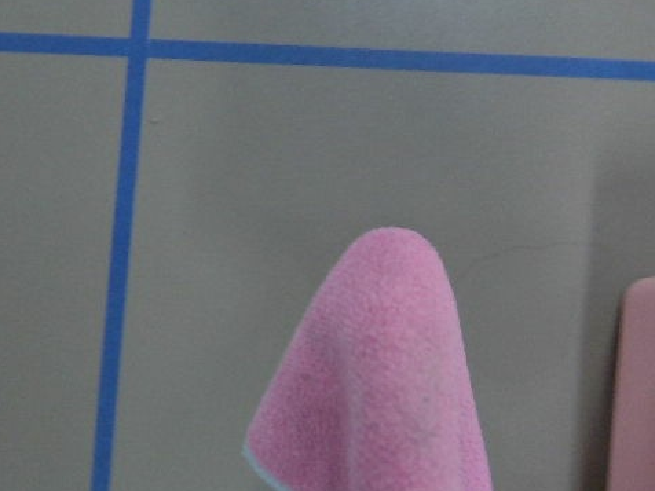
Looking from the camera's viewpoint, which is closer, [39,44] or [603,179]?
[603,179]

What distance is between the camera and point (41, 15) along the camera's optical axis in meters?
0.34

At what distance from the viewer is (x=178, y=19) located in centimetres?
33.7

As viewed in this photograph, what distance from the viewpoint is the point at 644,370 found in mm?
277

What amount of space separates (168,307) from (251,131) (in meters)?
0.10

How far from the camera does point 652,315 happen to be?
0.896 ft

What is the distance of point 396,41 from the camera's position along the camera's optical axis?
1.078 ft

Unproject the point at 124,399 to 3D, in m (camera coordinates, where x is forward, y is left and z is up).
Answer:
(0.337, 0.106, -0.081)

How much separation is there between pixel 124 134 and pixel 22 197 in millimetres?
64

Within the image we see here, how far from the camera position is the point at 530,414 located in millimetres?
320

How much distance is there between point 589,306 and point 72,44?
11.90 inches

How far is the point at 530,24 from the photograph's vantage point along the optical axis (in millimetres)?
324

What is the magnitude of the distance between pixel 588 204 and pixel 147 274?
23.1cm

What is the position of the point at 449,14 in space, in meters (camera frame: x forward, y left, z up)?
(0.327, -0.063, 0.120)

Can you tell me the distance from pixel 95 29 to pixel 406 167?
0.590 feet

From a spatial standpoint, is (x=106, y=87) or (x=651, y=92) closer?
(x=651, y=92)

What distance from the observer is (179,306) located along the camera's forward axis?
33.5 centimetres

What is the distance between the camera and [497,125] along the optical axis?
32.4cm

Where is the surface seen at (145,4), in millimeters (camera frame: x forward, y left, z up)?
(339, 96, 127)

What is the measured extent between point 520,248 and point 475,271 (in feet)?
0.09

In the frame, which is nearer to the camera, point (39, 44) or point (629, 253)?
point (629, 253)
